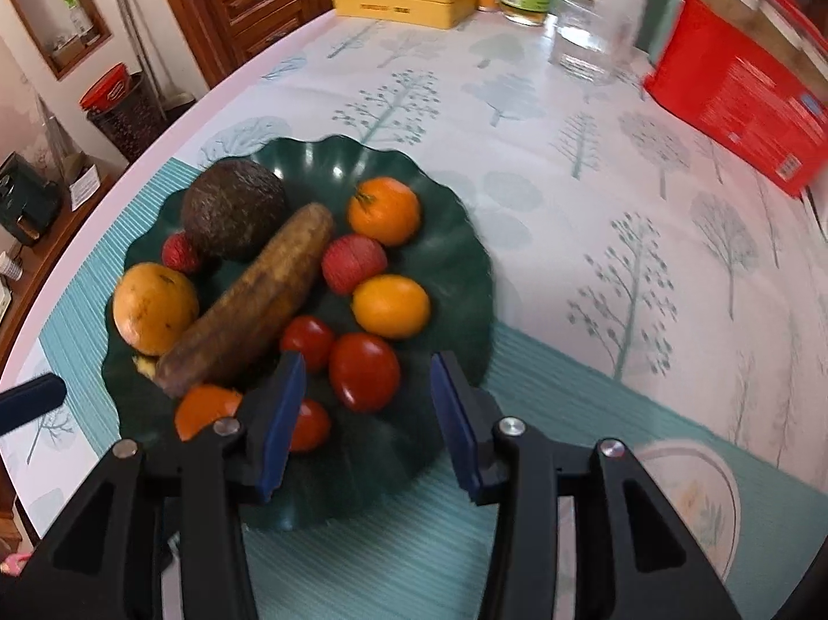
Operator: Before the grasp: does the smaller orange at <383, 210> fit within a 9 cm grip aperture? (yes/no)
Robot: Yes.
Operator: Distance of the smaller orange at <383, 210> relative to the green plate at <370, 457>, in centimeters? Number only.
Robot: 12.5
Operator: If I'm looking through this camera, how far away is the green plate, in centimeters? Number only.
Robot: 14.7
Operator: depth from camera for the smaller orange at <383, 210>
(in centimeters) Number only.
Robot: 18.7
